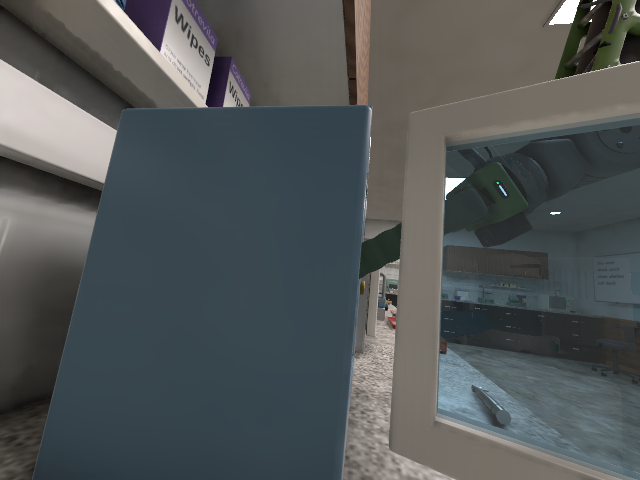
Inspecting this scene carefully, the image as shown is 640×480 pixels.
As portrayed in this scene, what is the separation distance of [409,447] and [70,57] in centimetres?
48.2

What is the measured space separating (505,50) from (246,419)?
238.5 cm

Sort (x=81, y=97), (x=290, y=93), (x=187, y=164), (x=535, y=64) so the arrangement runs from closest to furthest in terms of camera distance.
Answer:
1. (x=187, y=164)
2. (x=81, y=97)
3. (x=290, y=93)
4. (x=535, y=64)

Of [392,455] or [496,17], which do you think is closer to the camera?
[392,455]

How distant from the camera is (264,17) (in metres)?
0.450

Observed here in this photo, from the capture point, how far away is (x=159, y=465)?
16.4cm

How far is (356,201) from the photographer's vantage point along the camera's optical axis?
0.171 meters

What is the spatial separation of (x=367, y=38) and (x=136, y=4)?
2.595 feet

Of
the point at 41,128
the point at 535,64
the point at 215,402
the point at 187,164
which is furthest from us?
the point at 535,64

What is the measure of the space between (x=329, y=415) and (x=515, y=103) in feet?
0.715

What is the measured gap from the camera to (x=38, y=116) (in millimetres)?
232

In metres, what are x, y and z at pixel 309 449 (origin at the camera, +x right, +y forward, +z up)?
(-0.006, 0.151, -0.127)

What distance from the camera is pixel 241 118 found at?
0.197 m

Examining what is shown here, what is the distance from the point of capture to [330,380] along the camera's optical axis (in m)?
0.155

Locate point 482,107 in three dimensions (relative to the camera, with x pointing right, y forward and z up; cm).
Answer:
(10.2, 15.6, 8.3)

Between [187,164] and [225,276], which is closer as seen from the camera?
[225,276]

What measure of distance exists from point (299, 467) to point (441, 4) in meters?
2.072

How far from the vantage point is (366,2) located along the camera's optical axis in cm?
67.9

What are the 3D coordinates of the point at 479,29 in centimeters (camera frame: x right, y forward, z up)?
(98.0, 153.2, 129.4)

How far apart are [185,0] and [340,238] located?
0.403 m

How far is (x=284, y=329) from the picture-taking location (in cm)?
16.5

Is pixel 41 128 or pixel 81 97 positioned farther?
pixel 81 97

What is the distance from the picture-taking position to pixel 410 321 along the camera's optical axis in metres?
0.155
